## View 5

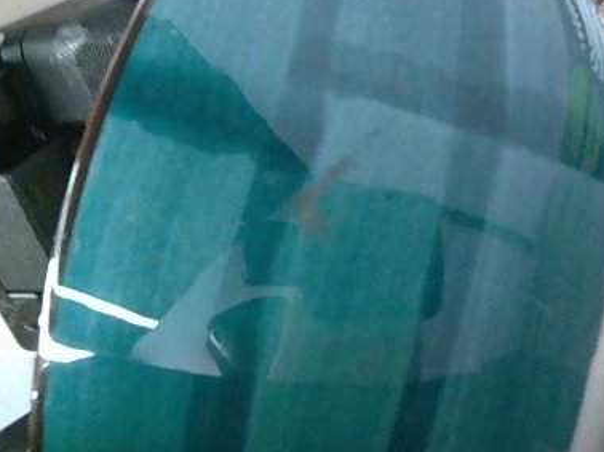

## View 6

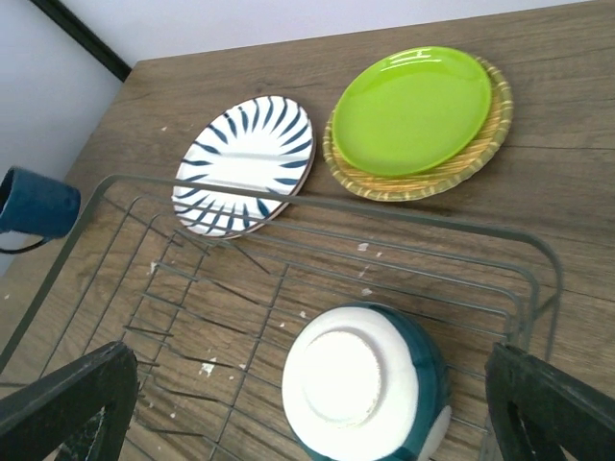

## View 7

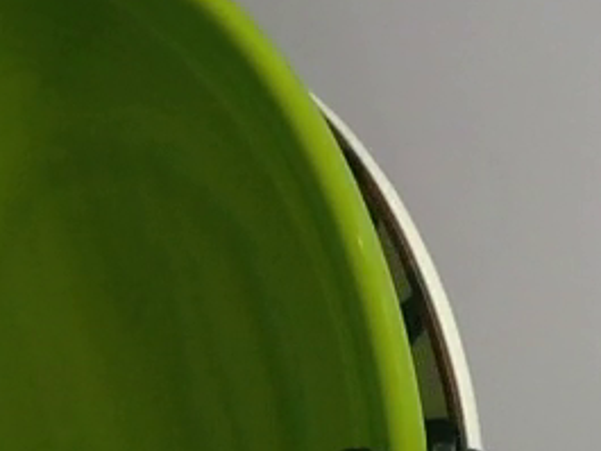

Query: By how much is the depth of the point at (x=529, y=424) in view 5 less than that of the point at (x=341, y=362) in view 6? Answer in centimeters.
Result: 16.6 cm.
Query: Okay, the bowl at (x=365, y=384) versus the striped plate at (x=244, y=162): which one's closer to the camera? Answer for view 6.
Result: The bowl.
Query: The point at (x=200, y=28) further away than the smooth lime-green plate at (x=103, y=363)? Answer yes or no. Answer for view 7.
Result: No.
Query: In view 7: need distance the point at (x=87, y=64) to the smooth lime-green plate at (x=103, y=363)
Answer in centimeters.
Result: 5.2 cm.
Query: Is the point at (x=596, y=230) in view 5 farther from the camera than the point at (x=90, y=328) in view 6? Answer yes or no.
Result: No.
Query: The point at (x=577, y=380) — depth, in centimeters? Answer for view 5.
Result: 6.0 cm.
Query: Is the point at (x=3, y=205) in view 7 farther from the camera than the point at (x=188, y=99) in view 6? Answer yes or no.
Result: No.
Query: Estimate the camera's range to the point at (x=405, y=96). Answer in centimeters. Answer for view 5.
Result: 5.9 cm.
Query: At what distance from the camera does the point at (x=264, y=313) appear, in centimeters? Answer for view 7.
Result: 13.5 cm.
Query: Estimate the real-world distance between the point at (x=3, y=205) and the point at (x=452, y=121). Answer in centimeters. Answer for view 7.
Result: 50.7 cm.
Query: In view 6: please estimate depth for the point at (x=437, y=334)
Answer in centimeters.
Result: 28.9 cm.
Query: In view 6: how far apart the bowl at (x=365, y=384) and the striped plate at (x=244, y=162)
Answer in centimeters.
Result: 32.5 cm.
